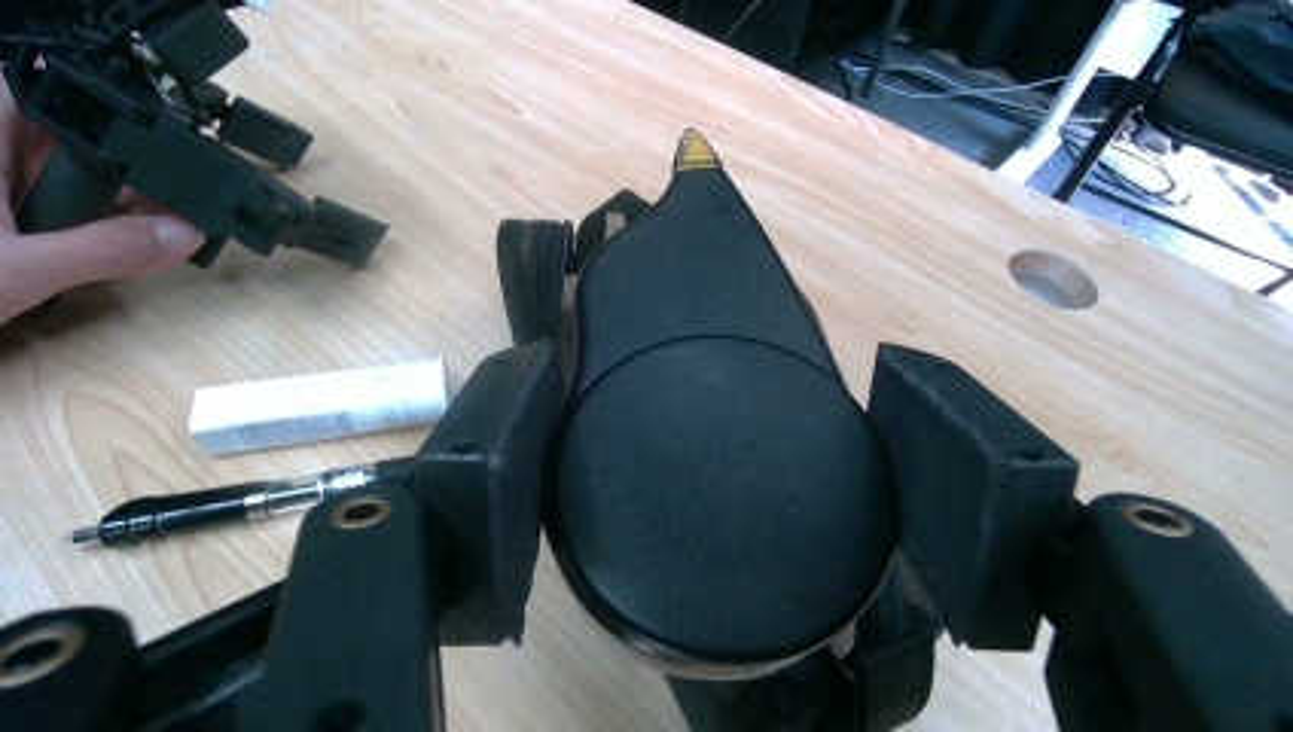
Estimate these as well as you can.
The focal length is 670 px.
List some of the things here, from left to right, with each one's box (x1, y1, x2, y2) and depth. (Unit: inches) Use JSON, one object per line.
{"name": "black pen", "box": [70, 458, 415, 546], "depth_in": 8.5}
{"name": "small white box", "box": [189, 357, 448, 454], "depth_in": 9.4}
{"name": "black chair", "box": [1052, 0, 1293, 201], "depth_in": 40.0}

